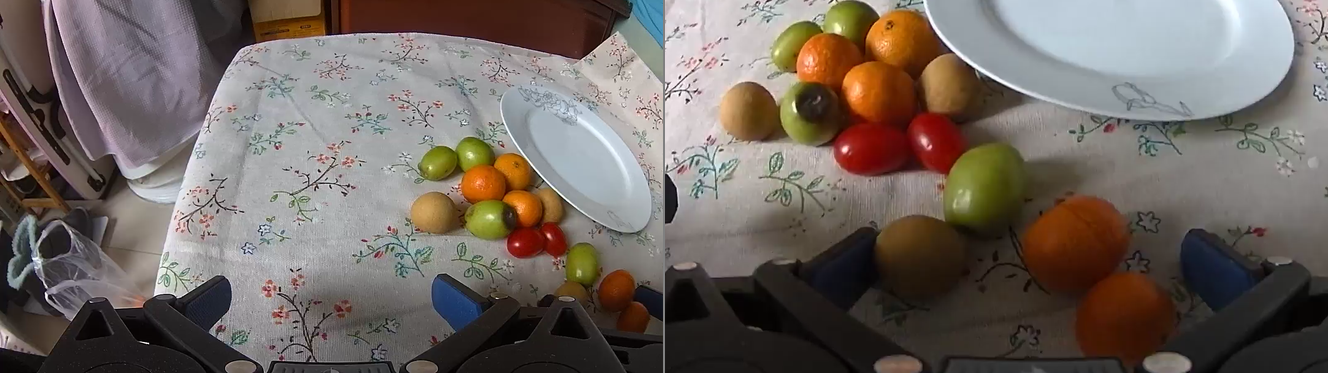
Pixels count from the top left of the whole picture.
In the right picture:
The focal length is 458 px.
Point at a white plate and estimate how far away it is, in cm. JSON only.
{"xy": [952, 2], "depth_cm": 22.9}
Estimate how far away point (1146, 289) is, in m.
0.119
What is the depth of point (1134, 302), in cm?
11.6
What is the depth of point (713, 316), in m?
0.057
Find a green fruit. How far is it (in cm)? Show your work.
Position in the image: (985, 181)
Endpoints: (970, 230), (1001, 142)
Span in pixels = sqrt((1001 - 970)^2 + (230 - 142)^2) = 93 px
True span: about 3.2 cm
Distance = focal length * true span / span in pixels = 458 * 3.2 / 93 = 15.8 cm
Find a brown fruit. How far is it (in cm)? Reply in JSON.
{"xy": [920, 256], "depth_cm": 13.2}
